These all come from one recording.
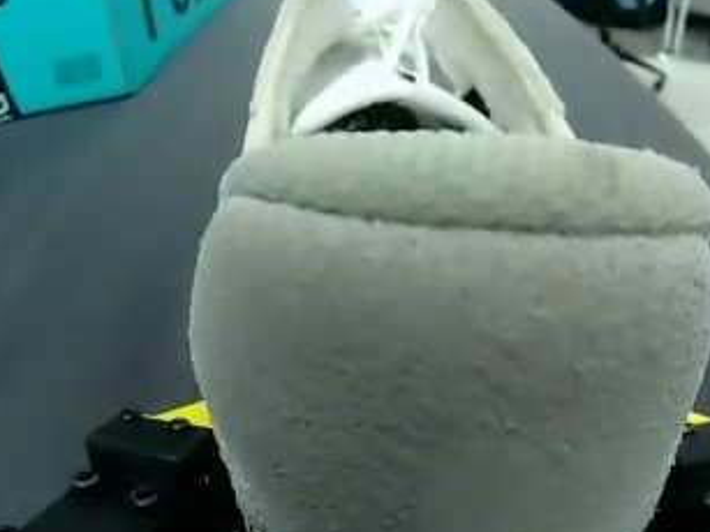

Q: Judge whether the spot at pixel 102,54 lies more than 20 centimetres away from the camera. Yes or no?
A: Yes
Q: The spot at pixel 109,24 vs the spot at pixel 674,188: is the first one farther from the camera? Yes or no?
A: Yes
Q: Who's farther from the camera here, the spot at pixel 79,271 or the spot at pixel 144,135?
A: The spot at pixel 144,135
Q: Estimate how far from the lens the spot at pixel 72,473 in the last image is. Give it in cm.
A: 13.4 centimetres
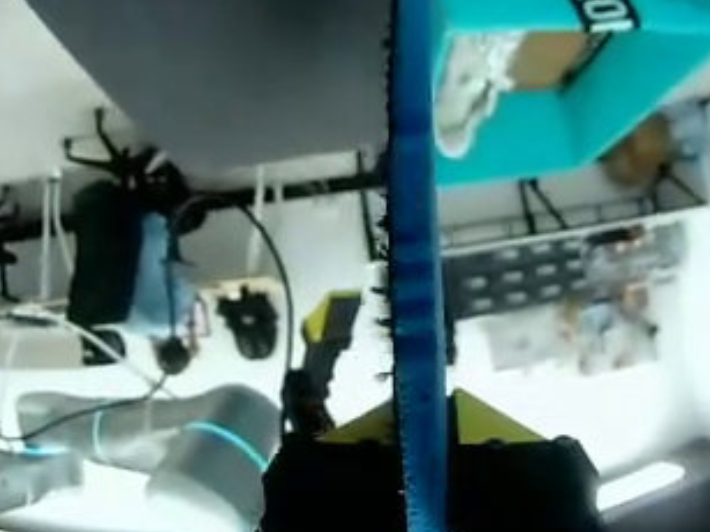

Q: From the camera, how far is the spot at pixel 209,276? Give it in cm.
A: 262.2 centimetres
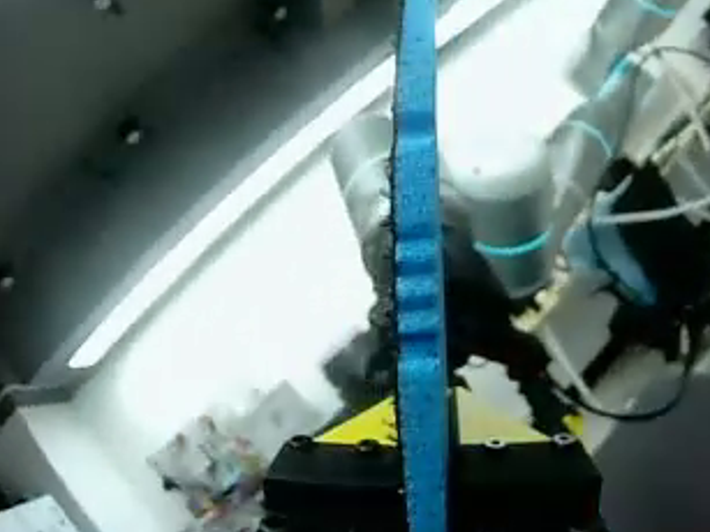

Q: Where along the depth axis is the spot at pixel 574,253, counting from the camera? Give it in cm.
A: 222.8 centimetres
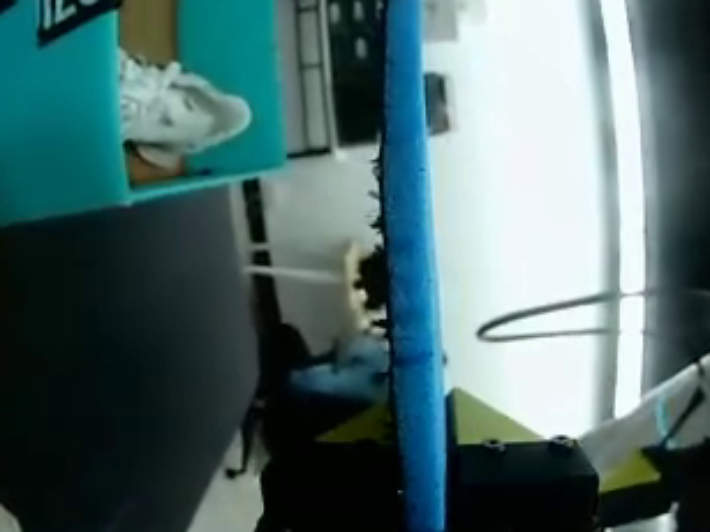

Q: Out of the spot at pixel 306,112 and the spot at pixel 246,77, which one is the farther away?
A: The spot at pixel 306,112
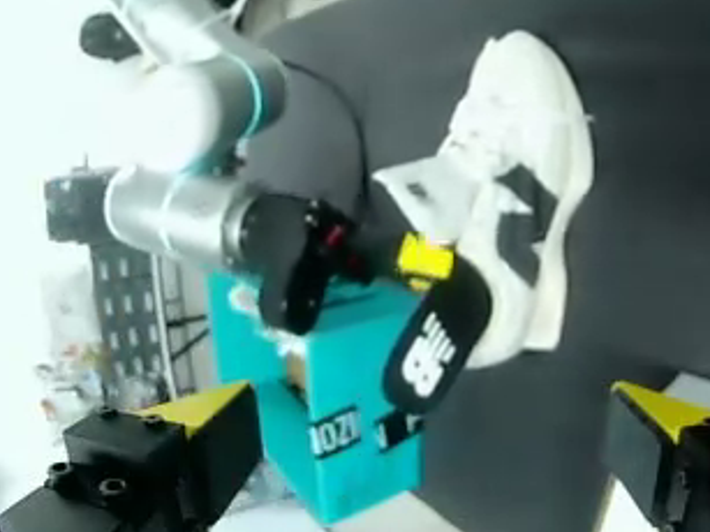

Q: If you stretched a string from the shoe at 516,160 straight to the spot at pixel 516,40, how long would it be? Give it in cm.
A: 10.4 centimetres
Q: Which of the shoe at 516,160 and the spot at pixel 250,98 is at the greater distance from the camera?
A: The spot at pixel 250,98
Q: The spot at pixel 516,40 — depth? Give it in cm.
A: 35.5 centimetres
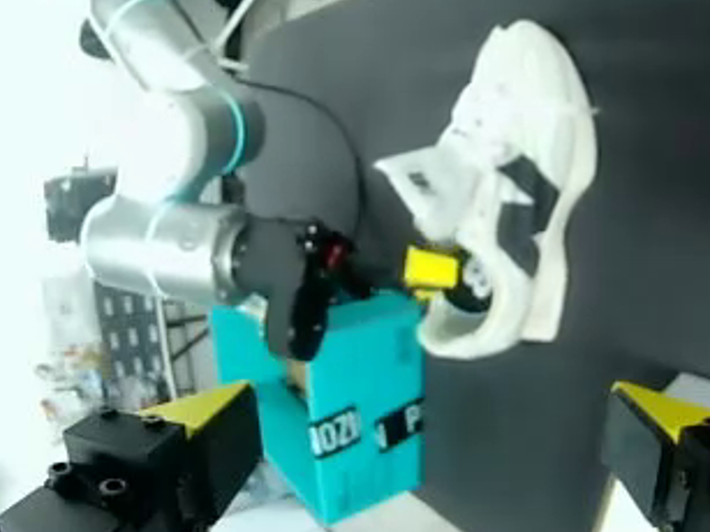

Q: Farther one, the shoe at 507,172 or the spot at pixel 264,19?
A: The spot at pixel 264,19
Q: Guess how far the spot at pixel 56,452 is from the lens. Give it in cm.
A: 305.5 centimetres
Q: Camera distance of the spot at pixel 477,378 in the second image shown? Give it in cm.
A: 308.9 centimetres
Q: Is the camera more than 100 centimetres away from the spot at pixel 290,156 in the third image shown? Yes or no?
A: Yes
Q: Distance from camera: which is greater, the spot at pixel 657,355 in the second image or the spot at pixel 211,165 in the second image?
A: The spot at pixel 657,355 in the second image
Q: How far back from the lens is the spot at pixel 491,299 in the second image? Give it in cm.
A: 274.9 centimetres
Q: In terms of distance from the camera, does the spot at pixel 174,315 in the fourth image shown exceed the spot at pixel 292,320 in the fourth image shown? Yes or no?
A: No
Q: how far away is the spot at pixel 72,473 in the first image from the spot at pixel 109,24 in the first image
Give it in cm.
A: 30.0 centimetres
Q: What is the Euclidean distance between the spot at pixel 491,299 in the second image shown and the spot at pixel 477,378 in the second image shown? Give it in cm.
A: 64.5 centimetres
